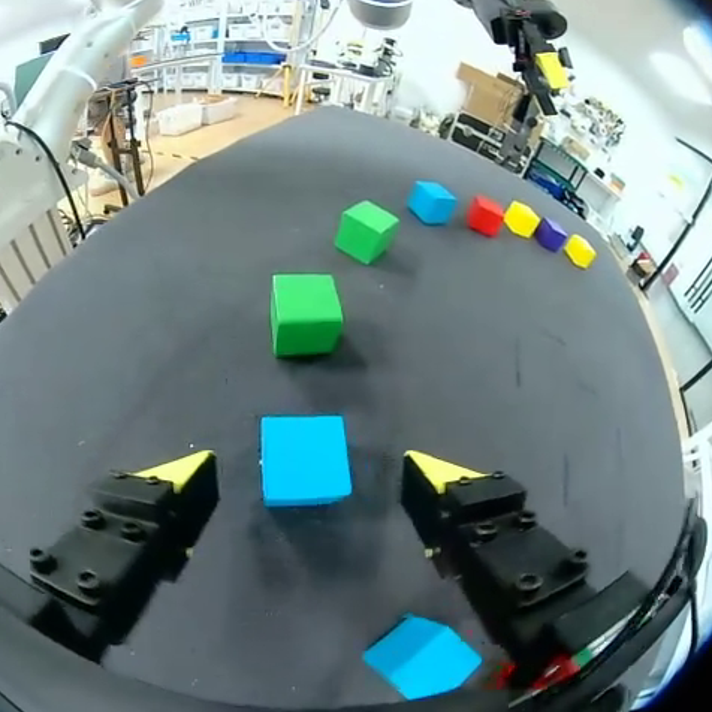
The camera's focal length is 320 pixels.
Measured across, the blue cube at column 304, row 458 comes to 30 mm.
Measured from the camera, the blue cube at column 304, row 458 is 105 mm away.
